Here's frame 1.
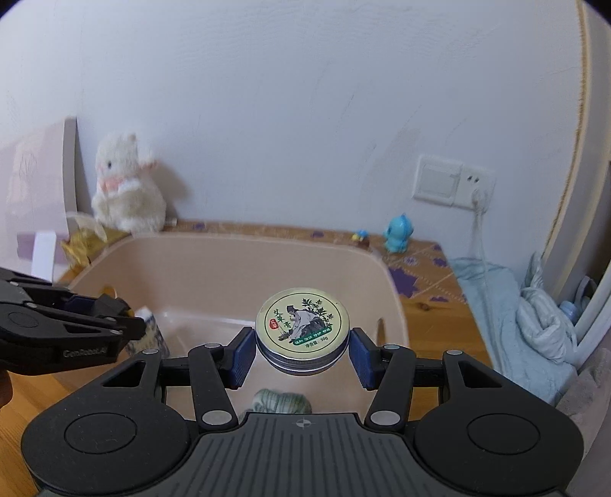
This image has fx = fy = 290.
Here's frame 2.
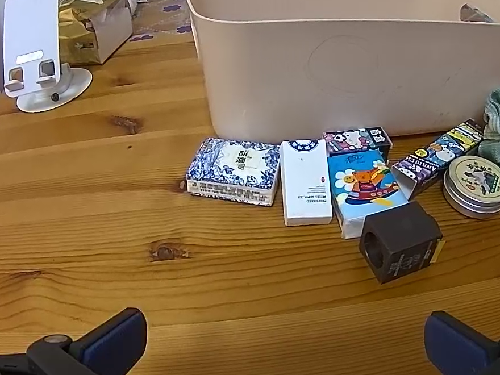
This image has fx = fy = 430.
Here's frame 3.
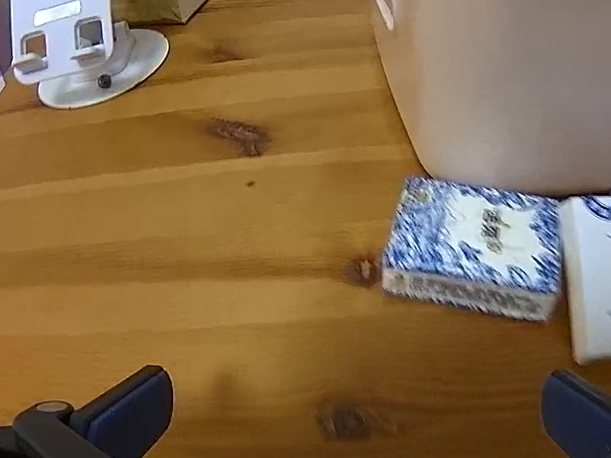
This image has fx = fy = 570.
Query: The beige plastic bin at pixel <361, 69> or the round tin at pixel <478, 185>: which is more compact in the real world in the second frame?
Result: The round tin
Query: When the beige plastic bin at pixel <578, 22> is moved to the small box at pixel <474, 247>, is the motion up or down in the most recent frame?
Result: Down
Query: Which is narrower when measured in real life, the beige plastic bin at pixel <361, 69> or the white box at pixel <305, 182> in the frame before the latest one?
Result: The white box
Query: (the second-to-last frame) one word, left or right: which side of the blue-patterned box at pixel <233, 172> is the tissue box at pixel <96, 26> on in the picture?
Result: Left
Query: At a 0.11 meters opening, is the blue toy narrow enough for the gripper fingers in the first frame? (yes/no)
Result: Yes
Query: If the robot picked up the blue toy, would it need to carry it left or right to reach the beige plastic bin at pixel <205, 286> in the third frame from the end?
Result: Left
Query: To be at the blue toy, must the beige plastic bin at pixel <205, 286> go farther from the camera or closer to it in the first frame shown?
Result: Farther
